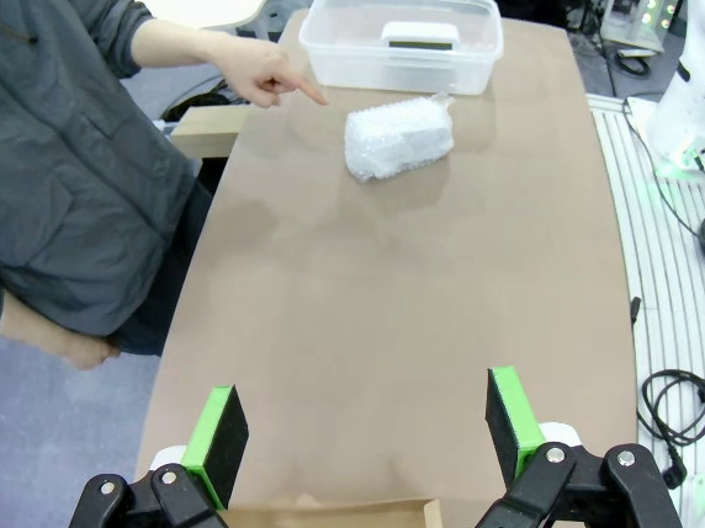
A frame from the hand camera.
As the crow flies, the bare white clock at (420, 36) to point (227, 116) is 46.8 inches.
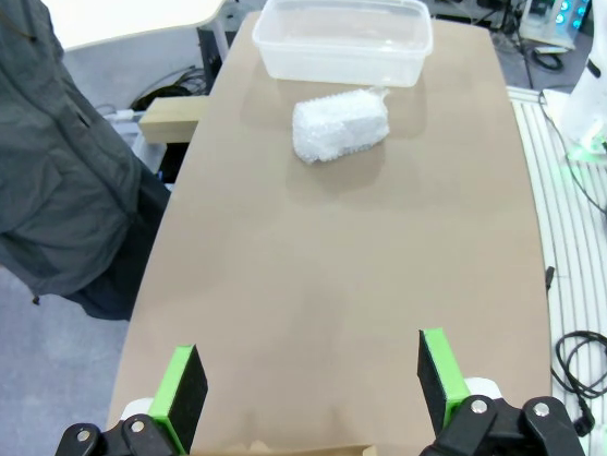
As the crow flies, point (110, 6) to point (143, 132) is 29.5 inches.
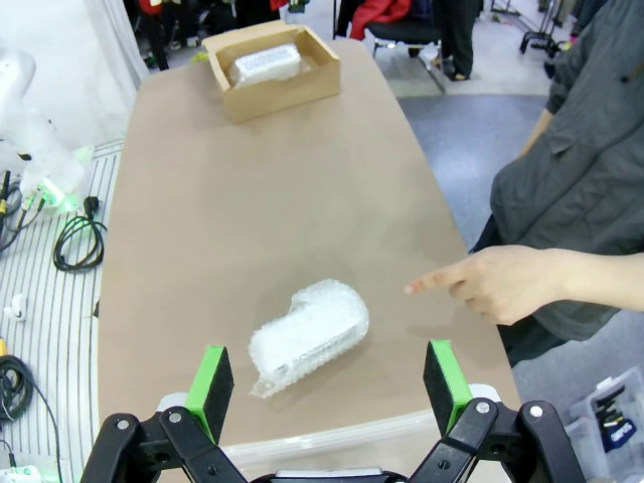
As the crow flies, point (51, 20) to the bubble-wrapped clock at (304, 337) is 73.3 inches.
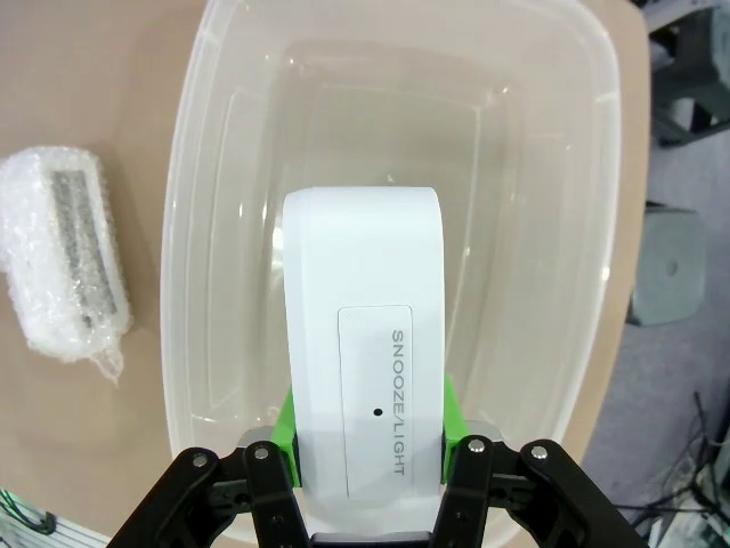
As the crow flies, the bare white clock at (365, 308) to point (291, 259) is 0.9 inches.
